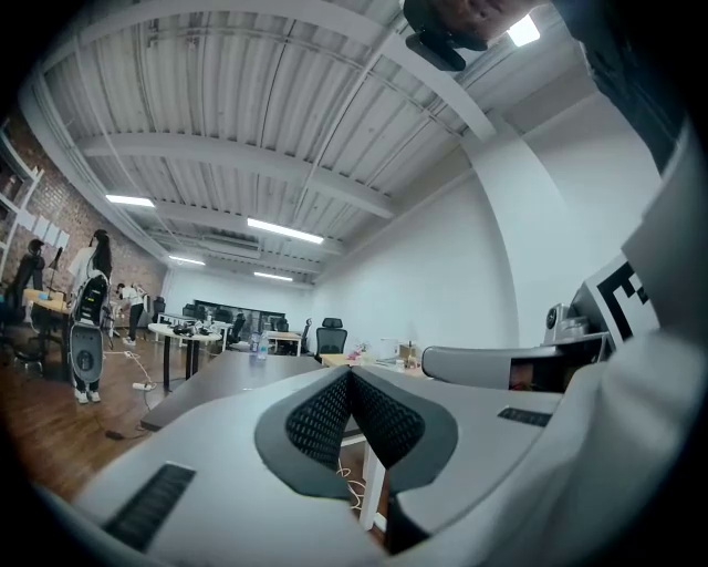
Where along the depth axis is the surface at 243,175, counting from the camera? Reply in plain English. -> The picture puts the surface at 243,175 at a depth of 6.5ft.
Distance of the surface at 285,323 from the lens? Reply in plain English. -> The surface at 285,323 is at a depth of 16.2ft.
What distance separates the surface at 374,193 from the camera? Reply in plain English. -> By my estimate, the surface at 374,193 is 7.5ft from the camera.
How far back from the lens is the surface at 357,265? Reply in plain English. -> From the lens, the surface at 357,265 is about 11.0ft away.
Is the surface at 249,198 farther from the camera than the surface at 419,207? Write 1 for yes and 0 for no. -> 1
